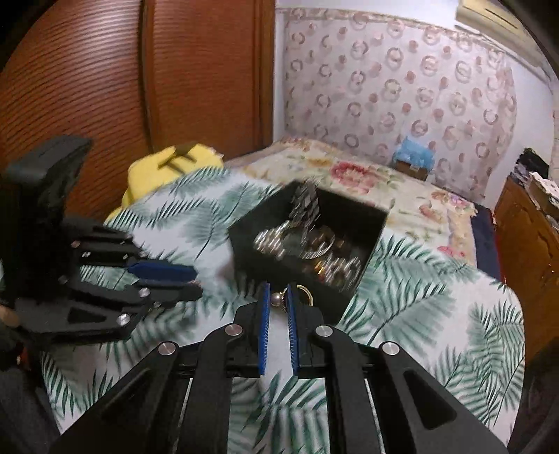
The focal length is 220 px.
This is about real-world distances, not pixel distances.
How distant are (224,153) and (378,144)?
4.659 ft

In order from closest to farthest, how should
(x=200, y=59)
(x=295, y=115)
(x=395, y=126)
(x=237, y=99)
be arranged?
(x=200, y=59)
(x=237, y=99)
(x=395, y=126)
(x=295, y=115)

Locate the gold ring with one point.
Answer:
[304, 293]

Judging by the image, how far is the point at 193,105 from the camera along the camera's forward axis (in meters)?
0.818

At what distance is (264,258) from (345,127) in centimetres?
204.6

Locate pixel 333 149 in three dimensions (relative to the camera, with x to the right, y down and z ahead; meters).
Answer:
(0.366, -0.570, 1.317)

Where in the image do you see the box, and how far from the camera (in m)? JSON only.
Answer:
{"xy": [307, 255], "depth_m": 0.228}

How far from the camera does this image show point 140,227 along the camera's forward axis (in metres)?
0.291

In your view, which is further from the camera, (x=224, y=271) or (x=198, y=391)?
(x=224, y=271)

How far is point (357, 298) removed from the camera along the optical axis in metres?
0.205

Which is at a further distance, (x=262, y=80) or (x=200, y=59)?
(x=262, y=80)

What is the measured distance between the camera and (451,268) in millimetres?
221

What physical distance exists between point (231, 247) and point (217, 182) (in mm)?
224

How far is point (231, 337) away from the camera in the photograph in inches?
2.94

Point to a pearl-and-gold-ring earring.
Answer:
[277, 299]

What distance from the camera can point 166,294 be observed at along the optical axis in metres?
0.135

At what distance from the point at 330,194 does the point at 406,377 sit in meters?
0.224

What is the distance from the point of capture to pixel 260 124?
128.8cm

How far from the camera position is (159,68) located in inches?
22.64

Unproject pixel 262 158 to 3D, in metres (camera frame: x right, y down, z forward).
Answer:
(-0.086, -0.408, 1.087)
